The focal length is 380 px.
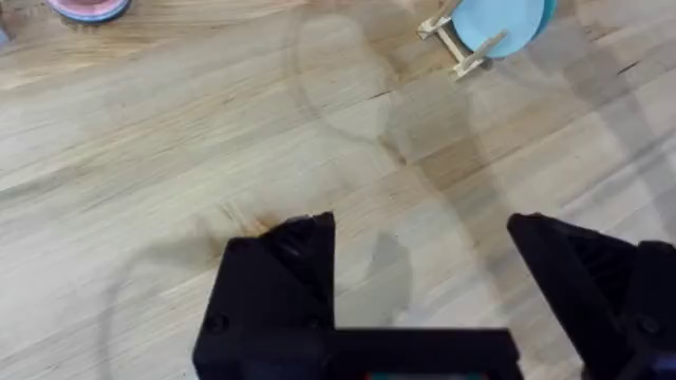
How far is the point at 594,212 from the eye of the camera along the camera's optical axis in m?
0.505

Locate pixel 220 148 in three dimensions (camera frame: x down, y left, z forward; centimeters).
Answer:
(-4.8, 12.0, 40.1)

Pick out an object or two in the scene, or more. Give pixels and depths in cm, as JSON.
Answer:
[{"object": "bare tabletop", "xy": [160, 158], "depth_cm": 38.4}]

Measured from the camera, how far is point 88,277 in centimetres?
34.8

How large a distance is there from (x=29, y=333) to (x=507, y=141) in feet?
1.782

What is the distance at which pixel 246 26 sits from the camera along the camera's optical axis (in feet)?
1.431

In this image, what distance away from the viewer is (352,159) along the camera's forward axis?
17.13 inches

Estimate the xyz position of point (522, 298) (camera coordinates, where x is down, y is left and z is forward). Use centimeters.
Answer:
(12.3, -22.1, 45.4)

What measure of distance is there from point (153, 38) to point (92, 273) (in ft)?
0.807

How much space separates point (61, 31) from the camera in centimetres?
38.5

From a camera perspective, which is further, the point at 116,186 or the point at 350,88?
the point at 350,88

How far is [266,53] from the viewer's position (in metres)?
0.436

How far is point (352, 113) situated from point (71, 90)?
11.32 inches

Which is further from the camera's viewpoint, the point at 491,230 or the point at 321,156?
the point at 491,230

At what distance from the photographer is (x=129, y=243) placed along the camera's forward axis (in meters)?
0.362

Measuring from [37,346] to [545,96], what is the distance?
0.634m

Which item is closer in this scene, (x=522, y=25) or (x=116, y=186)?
(x=116, y=186)

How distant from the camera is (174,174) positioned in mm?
385
